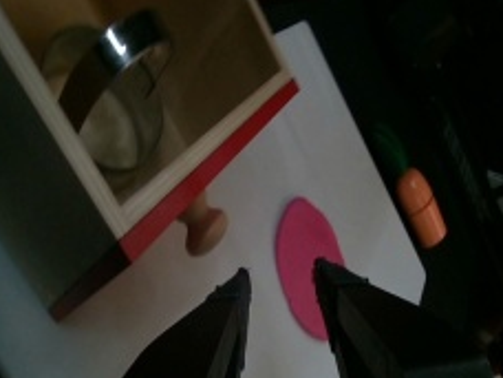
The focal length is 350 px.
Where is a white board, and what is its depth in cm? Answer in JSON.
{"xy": [358, 173], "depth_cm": 37.0}
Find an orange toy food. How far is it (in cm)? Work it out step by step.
Location: (420, 204)
Edges: (407, 214), (435, 201)
Size in pixels = sqrt((435 - 407)^2 + (214 - 201)^2) = 31 px
True size ≈ 3.6 cm
Distance = focal length * true size / size in pixels = 350 * 3.6 / 31 = 40.6 cm
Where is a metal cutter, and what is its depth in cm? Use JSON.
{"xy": [118, 76], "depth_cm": 11.9}
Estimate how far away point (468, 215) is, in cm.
59.2
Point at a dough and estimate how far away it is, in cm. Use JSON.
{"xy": [307, 297], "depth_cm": 26.2}
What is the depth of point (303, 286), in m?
0.26
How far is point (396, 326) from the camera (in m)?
0.09
